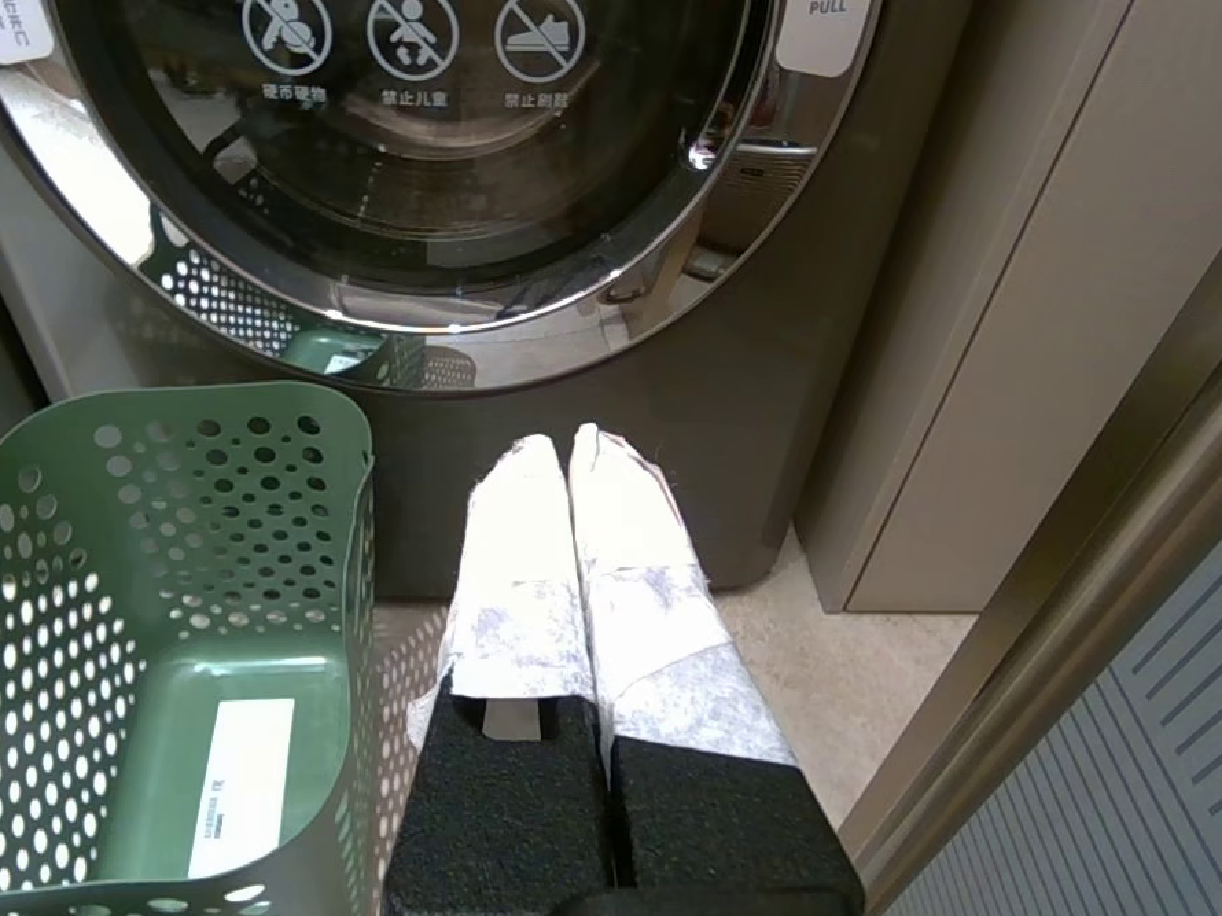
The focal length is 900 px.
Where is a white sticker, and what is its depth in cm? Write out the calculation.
Position in the image: (235, 783)
Edges: (204, 782), (284, 796)
Size in pixels = sqrt((284 - 204)**2 + (796 - 782)**2) = 81 px
Actual size ~ 7.2 cm
Depth = focal length * actual size / size in pixels = 900 * 7.2 / 81 = 80.0 cm
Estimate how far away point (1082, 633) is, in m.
0.369
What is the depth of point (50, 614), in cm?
68.0
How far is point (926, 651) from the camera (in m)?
0.876
